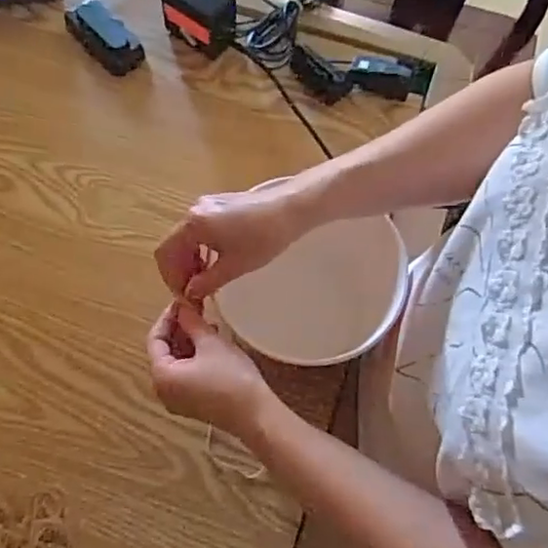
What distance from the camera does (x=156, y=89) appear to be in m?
0.720

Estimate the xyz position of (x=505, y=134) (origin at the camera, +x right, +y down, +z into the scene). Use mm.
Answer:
(159, -98, 444)

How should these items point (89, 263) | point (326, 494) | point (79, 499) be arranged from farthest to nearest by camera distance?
point (89, 263) > point (79, 499) > point (326, 494)

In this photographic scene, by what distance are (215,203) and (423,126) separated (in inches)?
6.36

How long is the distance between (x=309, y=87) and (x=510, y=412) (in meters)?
0.522

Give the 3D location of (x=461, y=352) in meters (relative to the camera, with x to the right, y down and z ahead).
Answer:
(0.106, 0.044, 0.369)

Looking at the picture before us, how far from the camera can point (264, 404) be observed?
1.404 ft

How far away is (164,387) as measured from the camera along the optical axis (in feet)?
1.426

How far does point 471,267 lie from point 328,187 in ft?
0.397

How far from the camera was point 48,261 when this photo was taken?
640 millimetres

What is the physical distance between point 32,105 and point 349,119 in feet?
1.209

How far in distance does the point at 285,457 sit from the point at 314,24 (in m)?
0.551

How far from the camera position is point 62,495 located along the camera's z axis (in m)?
0.557

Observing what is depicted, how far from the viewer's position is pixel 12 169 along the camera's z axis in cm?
67.0

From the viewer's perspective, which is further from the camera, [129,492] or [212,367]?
[129,492]

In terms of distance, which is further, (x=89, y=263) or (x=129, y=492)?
(x=89, y=263)

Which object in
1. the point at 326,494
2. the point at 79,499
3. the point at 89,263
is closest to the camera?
the point at 326,494

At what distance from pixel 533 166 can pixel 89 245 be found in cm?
45.5

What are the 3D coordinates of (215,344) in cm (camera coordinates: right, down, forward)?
(-4.5, 5.0, 45.2)

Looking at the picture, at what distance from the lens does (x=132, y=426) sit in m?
0.588

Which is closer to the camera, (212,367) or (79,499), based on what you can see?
(212,367)

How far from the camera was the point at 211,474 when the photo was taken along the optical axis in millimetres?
581

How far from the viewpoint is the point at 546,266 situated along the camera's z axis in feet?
1.038
